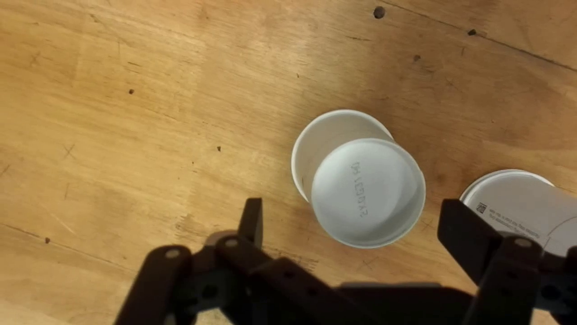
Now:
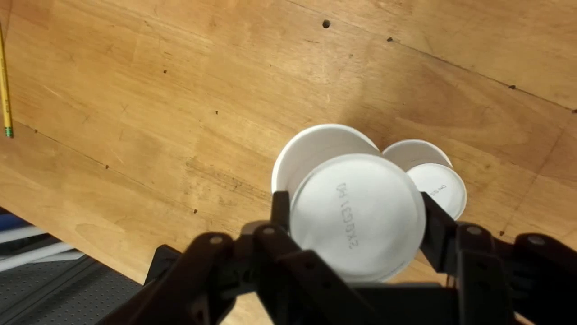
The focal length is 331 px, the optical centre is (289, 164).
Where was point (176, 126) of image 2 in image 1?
[155, 173]
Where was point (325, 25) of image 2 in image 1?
[378, 14]
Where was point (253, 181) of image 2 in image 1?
[280, 243]
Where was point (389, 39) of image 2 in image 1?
[471, 31]
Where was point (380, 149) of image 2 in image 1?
[462, 185]
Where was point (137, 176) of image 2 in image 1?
[99, 250]
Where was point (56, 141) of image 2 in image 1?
out of view
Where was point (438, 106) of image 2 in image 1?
[540, 123]
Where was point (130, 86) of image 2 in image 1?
[75, 116]
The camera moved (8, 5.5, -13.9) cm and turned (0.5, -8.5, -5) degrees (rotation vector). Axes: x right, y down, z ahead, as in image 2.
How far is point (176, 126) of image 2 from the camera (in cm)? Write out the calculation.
Match in image 1: (155, 173)
Lens distortion: small
Without the rotation = (155, 173) rotated by (-0.5, 8.5, 5) degrees = (209, 166)
Disparity in y = 166 - 126 = 40 px
Pixels from centre = 166 - 164 = 2 px
Depth = (focal length * move down - pixels from centre * move ahead) / disparity = (331 * 5.5 - 2 * (-13.9)) / 40 = (1820.5 - (-27.8)) / 40 = 1848.3 / 40 = 46.2 cm
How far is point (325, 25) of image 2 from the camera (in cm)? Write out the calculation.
Match in image 1: (378, 14)
Lens distortion: small
Without the rotation = (378, 14) rotated by (-0.5, 8.5, 5) degrees = (446, 20)
Disparity in x = 446 - 325 = 121 px
Pixels from centre = 446 - 289 = 157 px
Depth = (focal length * move right - pixels from centre * move ahead) / disparity = (331 * 8 - 157 * (-13.9)) / 121 = (2648 - (-2182.3)) / 121 = 4830.3 / 121 = 39.9 cm
